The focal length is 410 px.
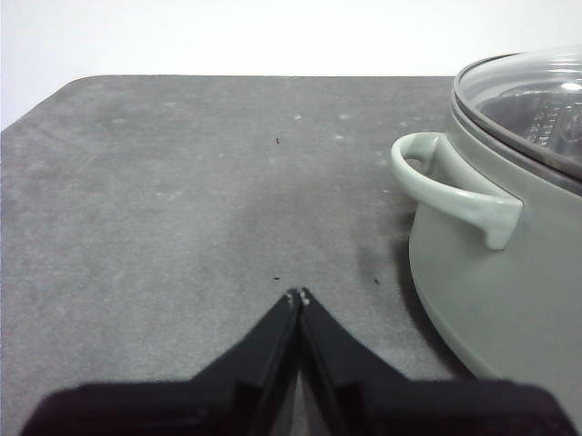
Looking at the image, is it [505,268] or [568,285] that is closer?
[568,285]

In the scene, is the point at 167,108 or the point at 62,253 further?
the point at 167,108

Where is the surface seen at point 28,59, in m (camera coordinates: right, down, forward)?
(-0.453, -0.268, 0.695)

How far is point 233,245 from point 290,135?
228mm

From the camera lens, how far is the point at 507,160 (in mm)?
173

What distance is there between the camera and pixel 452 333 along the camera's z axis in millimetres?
225

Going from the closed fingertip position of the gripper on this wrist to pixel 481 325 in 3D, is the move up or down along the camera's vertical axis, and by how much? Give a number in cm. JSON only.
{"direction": "down", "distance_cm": 2.6}

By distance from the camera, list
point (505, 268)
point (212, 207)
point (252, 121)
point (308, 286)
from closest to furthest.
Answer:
point (505, 268)
point (308, 286)
point (212, 207)
point (252, 121)

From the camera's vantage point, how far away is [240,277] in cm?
30.6

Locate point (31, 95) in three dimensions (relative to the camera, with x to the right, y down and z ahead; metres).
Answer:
(-0.469, -0.217, 0.730)

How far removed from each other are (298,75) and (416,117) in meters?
0.259

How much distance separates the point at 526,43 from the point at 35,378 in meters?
0.849

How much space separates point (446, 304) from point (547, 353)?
0.185ft

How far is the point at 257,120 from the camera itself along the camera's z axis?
1.851ft

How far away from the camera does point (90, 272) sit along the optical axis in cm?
30.7

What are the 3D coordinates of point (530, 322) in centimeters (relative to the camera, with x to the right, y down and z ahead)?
(10.0, 4.5, 17.8)

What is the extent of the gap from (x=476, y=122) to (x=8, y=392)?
0.928 ft

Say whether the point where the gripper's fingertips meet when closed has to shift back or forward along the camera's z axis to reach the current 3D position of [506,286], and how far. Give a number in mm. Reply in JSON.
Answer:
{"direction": "forward", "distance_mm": 51}

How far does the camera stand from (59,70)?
710 millimetres

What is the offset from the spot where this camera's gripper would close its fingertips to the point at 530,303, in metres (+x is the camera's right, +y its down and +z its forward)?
(0.099, 0.009, 0.043)

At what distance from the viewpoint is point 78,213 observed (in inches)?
14.59

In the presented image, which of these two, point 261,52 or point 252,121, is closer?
point 252,121

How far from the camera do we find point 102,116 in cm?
56.5

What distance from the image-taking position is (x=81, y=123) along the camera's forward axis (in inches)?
21.44

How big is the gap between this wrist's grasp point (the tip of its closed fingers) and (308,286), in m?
0.169

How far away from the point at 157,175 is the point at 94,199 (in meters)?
0.066

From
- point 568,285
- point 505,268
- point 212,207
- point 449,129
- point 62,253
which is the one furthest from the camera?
point 212,207
